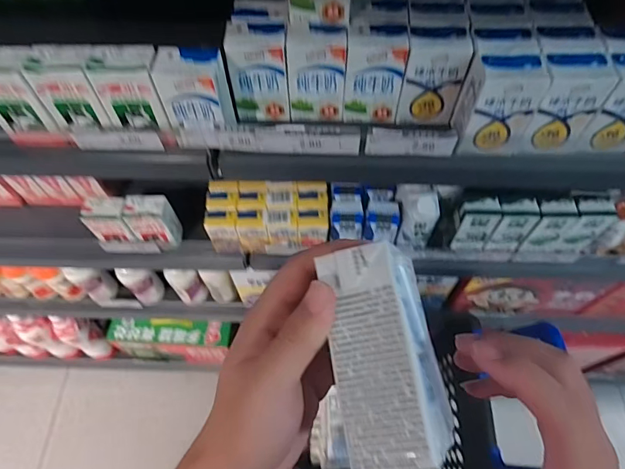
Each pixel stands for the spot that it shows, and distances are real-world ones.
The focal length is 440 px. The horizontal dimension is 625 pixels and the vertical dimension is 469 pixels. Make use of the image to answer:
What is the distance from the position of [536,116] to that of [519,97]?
3.9cm

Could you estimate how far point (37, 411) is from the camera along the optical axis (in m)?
1.323

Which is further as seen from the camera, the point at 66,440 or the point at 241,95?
the point at 66,440

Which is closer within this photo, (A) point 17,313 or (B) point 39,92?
(B) point 39,92

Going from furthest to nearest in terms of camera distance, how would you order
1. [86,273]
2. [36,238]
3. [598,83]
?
1. [86,273]
2. [36,238]
3. [598,83]

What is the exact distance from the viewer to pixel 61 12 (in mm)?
677

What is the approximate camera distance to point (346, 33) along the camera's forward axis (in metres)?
0.463

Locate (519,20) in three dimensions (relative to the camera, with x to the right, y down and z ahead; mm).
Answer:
(221, -227, 466)

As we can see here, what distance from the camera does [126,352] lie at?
1221 mm

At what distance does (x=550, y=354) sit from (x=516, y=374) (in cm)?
3.1

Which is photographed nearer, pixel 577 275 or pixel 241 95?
pixel 241 95

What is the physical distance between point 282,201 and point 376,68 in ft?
0.951

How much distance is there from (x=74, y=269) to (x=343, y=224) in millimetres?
597

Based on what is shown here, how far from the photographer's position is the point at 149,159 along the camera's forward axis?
0.718 m

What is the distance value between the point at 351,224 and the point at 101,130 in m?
0.363

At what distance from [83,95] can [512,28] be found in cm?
46.1

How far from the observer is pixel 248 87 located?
506mm

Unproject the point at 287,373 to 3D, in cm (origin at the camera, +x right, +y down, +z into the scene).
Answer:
(-1.2, 6.7, 21.1)

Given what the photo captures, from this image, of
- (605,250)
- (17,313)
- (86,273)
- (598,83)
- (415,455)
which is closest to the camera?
(415,455)

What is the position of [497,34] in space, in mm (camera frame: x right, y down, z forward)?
(192, -207, 455)

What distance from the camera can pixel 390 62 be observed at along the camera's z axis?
465mm

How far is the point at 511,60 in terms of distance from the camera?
1.433ft

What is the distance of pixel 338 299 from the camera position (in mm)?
225
